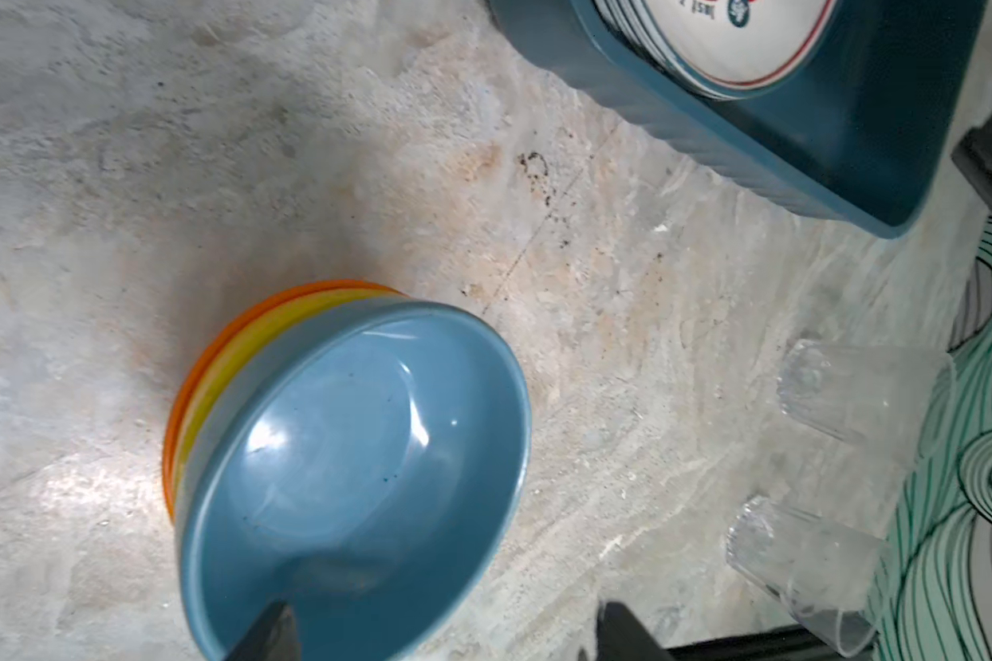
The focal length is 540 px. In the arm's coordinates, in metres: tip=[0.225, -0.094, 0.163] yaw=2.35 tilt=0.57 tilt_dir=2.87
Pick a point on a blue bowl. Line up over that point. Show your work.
Blue bowl: at (354, 458)
Spot straight below the gripper: (293, 430)
Error right in the picture ≈ 0.022 m
Error up in the picture ≈ -0.016 m
Picture right, in the arm's axes = (cos(yaw), sin(yaw)) = (cos(2.35), sin(2.35)) = (-0.703, 0.711)
Picture up, in the arm's axes = (-sin(yaw), cos(yaw)) = (-0.711, -0.703)
Move = error right × picture right + error up × picture up = 0.022 × (-0.703, 0.711) + (-0.016) × (-0.711, -0.703) = (-0.004, 0.027) m
Goal = tip + move = (0.225, -0.094) + (-0.004, 0.027) = (0.221, -0.067) m
Length of the move = √((-0.004)² + 0.027²) = 0.027 m
Lined up before the move (within 0.02 m)? 0.027 ≥ 0.02, so no
